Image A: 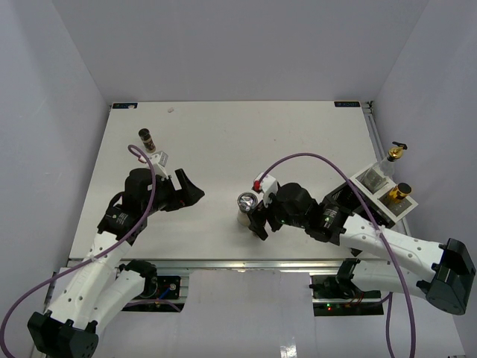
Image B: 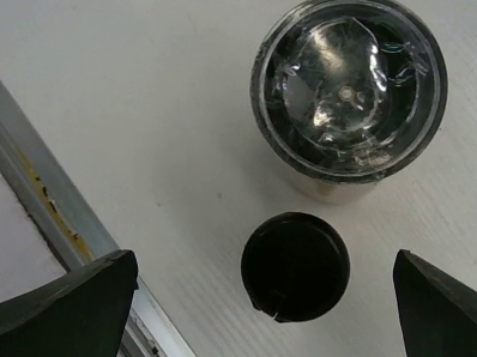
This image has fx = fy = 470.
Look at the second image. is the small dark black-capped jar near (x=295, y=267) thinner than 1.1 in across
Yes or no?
No.
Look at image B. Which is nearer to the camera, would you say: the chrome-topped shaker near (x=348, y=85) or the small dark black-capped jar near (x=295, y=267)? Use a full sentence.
Out of the chrome-topped shaker near (x=348, y=85) and the small dark black-capped jar near (x=295, y=267), closest to the camera is the chrome-topped shaker.
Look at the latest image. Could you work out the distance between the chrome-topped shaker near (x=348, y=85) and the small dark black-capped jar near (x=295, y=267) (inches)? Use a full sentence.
The small dark black-capped jar near (x=295, y=267) lies at a distance from the chrome-topped shaker near (x=348, y=85) of about 2.6 in.
